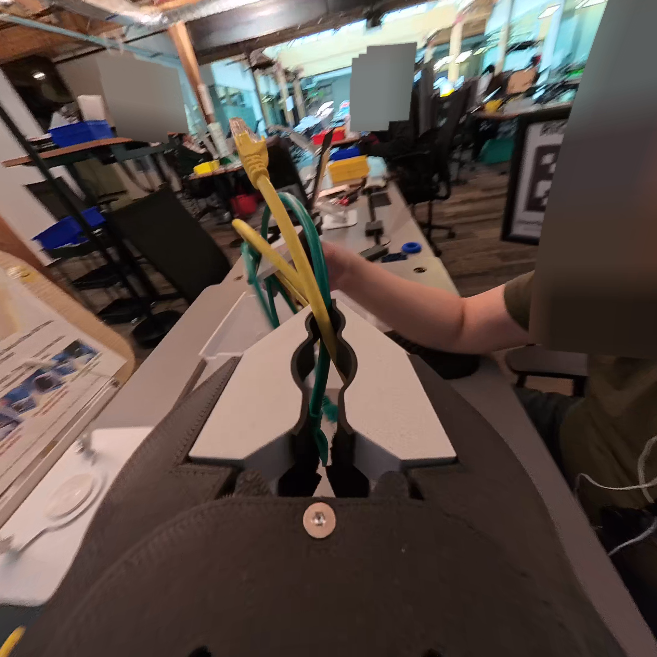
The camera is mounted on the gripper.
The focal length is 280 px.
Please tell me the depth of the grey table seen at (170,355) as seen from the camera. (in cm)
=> 66.1cm
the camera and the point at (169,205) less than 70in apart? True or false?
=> true
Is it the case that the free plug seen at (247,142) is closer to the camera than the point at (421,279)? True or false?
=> true
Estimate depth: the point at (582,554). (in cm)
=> 27.5cm
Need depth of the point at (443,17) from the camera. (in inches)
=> 192.6in
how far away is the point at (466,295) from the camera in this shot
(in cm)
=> 182.4cm
